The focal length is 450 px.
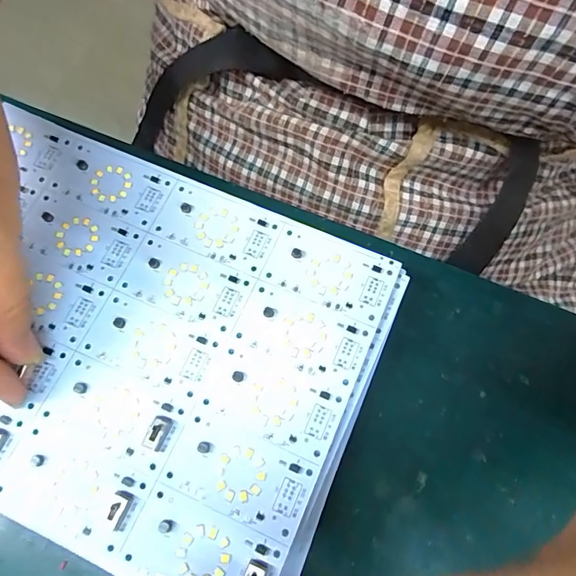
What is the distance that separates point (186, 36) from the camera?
282mm

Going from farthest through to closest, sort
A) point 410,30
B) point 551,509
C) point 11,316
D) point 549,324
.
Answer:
point 549,324 > point 551,509 > point 11,316 > point 410,30

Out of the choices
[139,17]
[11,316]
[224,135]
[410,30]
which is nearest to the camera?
[410,30]

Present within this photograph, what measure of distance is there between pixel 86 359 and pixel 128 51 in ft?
5.04

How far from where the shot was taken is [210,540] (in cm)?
17.8

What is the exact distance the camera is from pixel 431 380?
0.22 m

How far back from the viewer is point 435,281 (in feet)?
0.79

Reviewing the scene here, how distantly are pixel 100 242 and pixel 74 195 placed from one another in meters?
0.03

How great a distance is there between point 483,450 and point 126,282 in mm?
185

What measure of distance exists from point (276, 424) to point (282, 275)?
0.07 meters

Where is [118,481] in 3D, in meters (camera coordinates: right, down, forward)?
(-0.069, 0.079, 0.185)

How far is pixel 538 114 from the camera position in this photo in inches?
7.06

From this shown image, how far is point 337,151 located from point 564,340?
0.16 meters

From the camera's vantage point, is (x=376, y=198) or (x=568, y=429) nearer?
(x=568, y=429)

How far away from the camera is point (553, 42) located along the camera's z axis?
147 millimetres

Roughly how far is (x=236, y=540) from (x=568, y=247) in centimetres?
27.7

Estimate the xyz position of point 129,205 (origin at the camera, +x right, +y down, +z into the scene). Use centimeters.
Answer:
(-7.9, -4.1, 22.7)

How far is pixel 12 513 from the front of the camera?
7.16 inches

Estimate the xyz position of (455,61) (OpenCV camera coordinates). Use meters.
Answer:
(0.060, -0.081, 0.160)

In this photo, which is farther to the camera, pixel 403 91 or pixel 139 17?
pixel 139 17

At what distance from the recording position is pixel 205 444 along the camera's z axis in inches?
7.46

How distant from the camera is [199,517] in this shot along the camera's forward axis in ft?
0.59

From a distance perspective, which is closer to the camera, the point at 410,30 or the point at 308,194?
the point at 410,30
